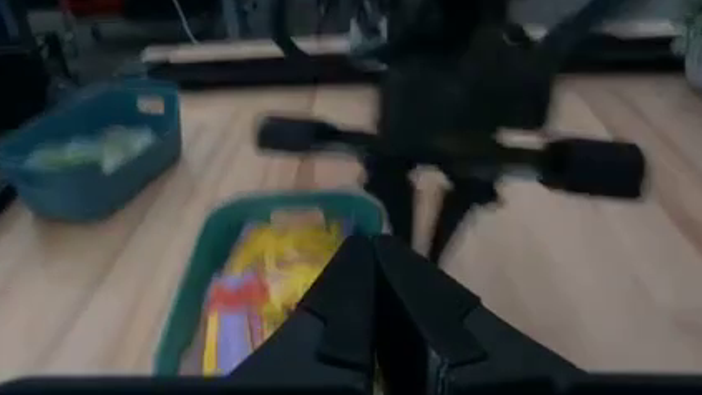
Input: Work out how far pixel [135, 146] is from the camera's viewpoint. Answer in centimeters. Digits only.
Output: 44.9
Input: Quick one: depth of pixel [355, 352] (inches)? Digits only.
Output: 2.5
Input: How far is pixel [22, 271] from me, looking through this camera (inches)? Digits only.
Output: 14.7
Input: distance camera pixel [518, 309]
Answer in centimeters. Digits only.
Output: 32.3
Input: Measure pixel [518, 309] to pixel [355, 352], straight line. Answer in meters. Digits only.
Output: 0.281
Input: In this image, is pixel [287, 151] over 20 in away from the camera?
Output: Nope.
